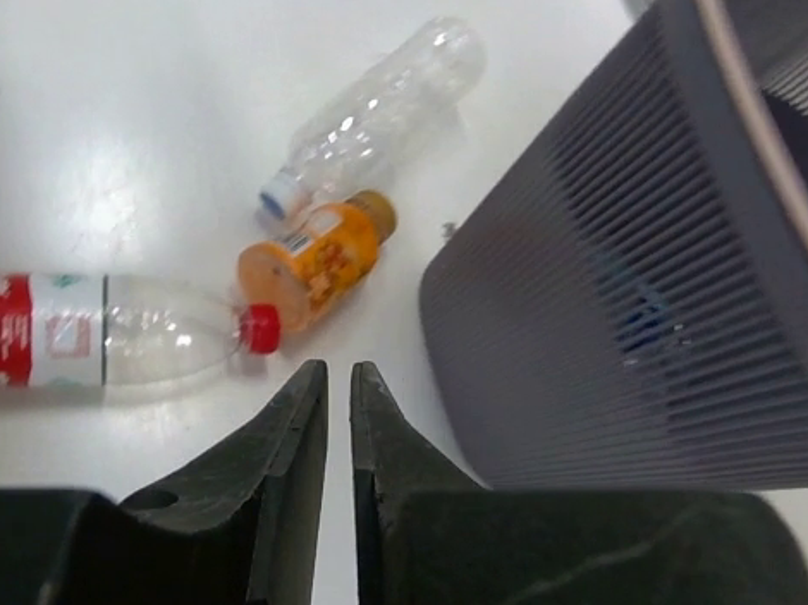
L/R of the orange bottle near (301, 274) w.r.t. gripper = left
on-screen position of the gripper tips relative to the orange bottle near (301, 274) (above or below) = below
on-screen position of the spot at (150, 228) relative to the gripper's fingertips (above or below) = above
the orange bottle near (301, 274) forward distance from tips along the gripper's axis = 18.5 cm
